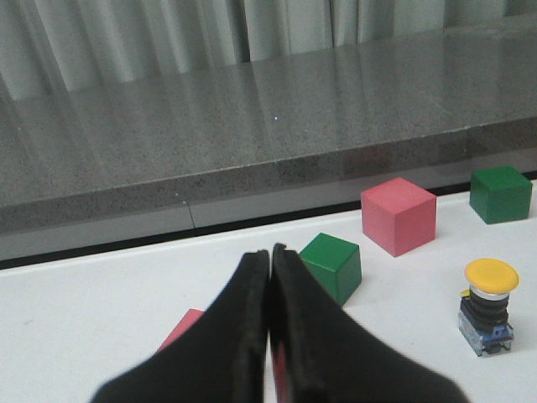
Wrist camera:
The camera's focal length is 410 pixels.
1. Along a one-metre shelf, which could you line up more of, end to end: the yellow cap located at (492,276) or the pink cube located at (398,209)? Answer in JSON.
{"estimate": "the yellow cap"}
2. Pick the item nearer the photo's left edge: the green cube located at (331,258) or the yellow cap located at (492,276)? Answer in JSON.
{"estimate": "the green cube"}
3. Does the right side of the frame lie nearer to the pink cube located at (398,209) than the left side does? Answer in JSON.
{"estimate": "yes"}
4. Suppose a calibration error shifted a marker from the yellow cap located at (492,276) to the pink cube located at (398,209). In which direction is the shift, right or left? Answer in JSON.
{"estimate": "left"}
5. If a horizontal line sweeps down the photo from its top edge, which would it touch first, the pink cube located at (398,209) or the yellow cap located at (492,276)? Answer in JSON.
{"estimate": "the pink cube"}
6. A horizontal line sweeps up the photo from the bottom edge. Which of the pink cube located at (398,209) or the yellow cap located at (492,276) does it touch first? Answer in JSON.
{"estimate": "the yellow cap"}
